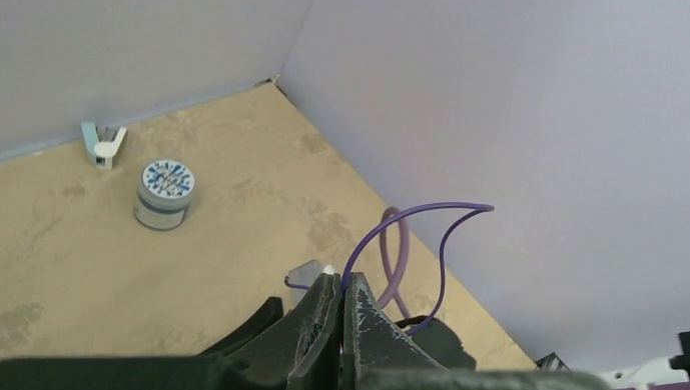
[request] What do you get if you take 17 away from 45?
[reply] You get 28.
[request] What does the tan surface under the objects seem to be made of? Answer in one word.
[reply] Wood
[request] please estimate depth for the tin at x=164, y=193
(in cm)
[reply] 51.9 centimetres
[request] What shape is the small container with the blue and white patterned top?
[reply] It is a short cylinder with a round top.
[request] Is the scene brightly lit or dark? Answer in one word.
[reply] Bright
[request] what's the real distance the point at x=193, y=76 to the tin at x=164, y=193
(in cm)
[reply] 23.9 centimetres
